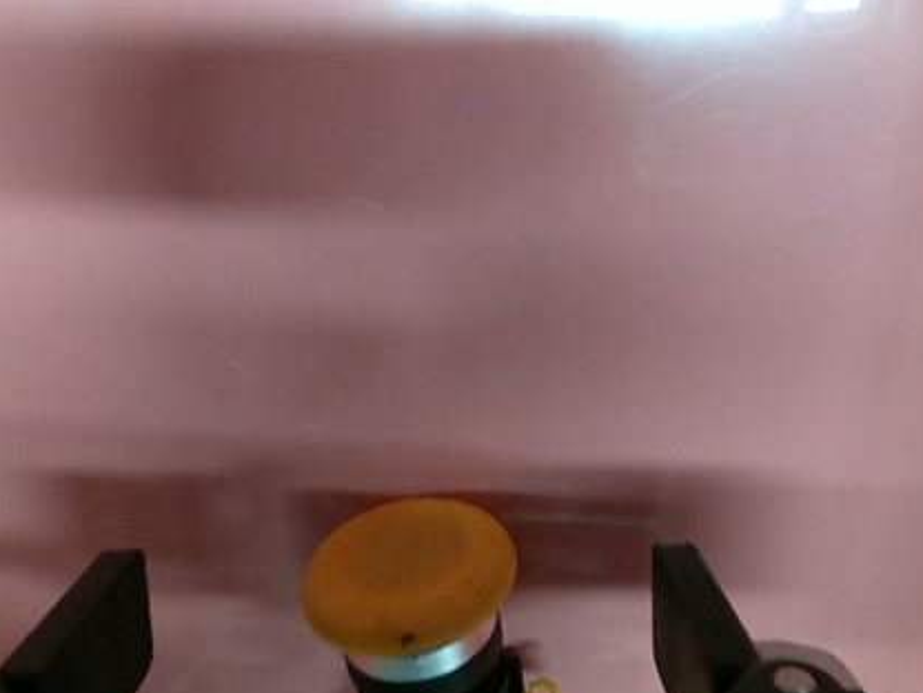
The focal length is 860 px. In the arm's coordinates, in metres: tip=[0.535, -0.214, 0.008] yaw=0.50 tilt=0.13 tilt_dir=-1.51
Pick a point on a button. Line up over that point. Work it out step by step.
Button: at (413, 571)
Where the gripper would land: (403, 580)
Gap right in the image ~ 0.002 m
Gap up in the image ~ 0.004 m
Image right, in the arm's axes = (cos(yaw), sin(yaw)) = (cos(0.50), sin(0.50)) = (0.878, 0.479)
Image up, in the arm's axes = (-sin(yaw), cos(yaw)) = (-0.479, 0.878)
Move = gap right * image right + gap up * image up = 0.002 * (0.878, 0.479) + 0.004 * (-0.479, 0.878) = (0.000, 0.004) m
New position = tip + move = (0.535, -0.214) + (0.000, 0.004) = (0.535, -0.210) m
Distance to move = sqrt(0.000**2 + 0.004**2) = 0.004 m
Already lined up (within 0.02 m)? 0.004 < 0.02, so yes
